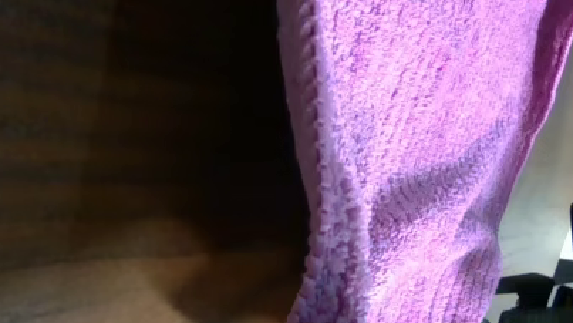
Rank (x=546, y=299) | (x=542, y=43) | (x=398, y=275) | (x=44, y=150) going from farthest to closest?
(x=546, y=299) → (x=542, y=43) → (x=398, y=275) → (x=44, y=150)

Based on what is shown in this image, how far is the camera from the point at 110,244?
97 mm

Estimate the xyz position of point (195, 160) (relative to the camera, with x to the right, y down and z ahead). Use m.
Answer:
(-0.020, 0.000, 0.107)

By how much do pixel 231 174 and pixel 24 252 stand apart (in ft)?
0.157

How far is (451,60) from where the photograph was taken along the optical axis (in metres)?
0.178

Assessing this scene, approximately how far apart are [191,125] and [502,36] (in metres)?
0.173

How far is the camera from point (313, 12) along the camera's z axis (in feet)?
0.331

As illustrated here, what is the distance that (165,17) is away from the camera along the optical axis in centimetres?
9.2

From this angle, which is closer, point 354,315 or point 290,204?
point 354,315

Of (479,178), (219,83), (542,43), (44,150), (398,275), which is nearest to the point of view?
(44,150)

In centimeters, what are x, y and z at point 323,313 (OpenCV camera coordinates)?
(0.7, 2.9, 8.5)

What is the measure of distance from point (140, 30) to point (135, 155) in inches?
0.94

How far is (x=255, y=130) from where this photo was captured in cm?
11.8

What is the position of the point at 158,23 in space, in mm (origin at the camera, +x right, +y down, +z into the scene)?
(-24, -26, 91)

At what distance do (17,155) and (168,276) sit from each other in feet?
0.148

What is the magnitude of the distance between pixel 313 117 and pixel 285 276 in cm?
6.9

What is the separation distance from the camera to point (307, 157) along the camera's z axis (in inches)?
3.75

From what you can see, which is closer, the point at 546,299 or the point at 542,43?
the point at 542,43

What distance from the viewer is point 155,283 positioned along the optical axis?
0.109 m

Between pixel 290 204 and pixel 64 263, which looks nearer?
pixel 64 263

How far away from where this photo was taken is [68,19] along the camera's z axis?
79 millimetres

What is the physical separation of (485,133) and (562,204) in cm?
48.9

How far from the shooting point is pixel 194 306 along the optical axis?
0.120 meters
